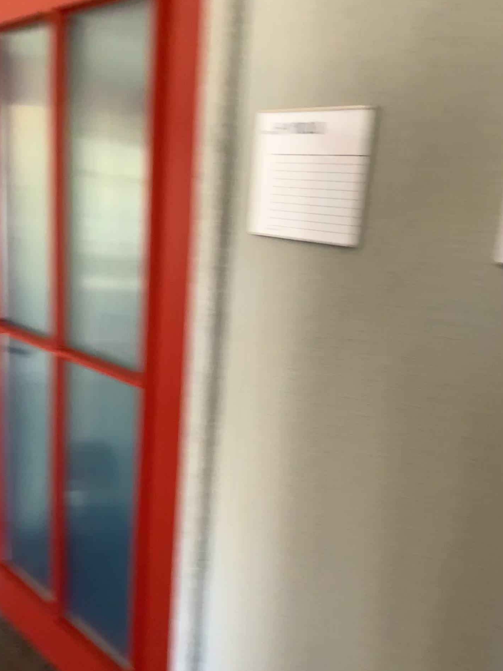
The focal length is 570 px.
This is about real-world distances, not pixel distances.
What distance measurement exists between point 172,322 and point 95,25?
185cm

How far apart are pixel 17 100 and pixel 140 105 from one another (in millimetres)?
463

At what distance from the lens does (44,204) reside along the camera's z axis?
1.97 metres

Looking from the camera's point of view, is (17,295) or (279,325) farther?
(17,295)

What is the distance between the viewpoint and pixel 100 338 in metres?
1.58

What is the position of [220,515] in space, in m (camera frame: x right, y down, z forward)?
(-0.06, 0.37, 1.18)

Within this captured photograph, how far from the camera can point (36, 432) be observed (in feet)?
7.22

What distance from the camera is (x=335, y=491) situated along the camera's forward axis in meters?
0.99

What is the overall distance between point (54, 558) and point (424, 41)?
178 cm

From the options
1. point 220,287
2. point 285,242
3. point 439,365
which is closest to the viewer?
point 439,365

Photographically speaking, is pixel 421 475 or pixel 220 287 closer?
pixel 421 475

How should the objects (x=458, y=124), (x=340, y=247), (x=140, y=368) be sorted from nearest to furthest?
(x=458, y=124) < (x=340, y=247) < (x=140, y=368)

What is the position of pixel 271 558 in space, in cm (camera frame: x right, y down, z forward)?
(4, 43, 112)

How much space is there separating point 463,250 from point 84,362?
1.12m

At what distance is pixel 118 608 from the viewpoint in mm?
1625

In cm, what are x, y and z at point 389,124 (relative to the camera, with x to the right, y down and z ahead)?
(21, -31, 84)

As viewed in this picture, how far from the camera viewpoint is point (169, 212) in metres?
1.21

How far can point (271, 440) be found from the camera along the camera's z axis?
1069mm

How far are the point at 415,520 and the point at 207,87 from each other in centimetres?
83

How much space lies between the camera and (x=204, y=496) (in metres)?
1.19

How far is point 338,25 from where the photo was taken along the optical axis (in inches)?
34.4

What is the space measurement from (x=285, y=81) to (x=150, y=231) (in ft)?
1.35

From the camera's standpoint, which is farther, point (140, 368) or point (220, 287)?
point (140, 368)
